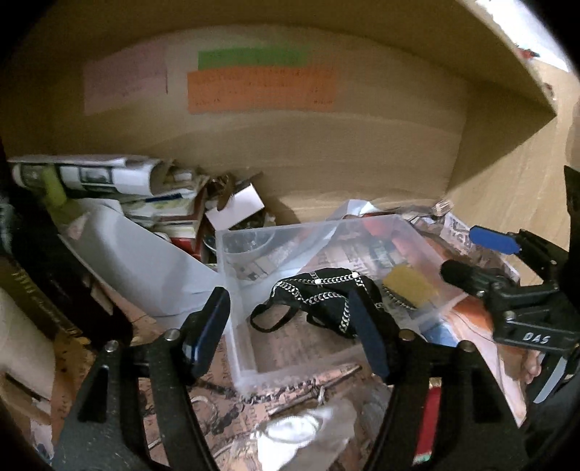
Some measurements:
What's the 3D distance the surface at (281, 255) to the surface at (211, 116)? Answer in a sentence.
Between the surface at (281, 255) and the surface at (211, 116), the distance is 21.6 cm.
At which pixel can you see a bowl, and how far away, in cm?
I don't see a bowl.
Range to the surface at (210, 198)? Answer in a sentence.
The estimated depth of the surface at (210, 198) from the camera is 27.8 cm.
